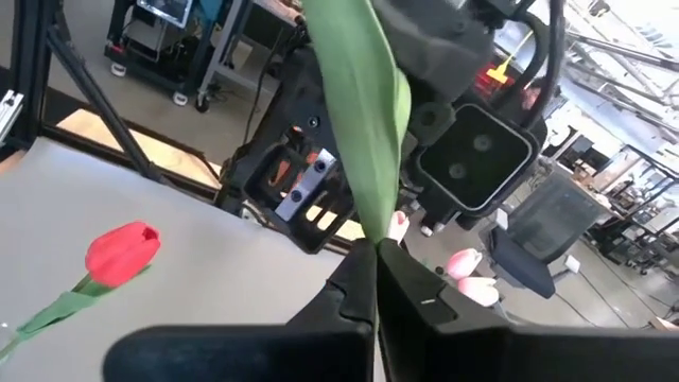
**distance camera point [70, 362]
Answer in meters.**
0.400

**Work out how far point [589, 288] is from the camera's viewpoint. Answer in meters.**
4.297

**How long would a straight line from point [589, 288] to point [22, 290] be (meters)?**
5.356

**Along the viewing direction, how far away is point [168, 270] (meters)?**
0.551

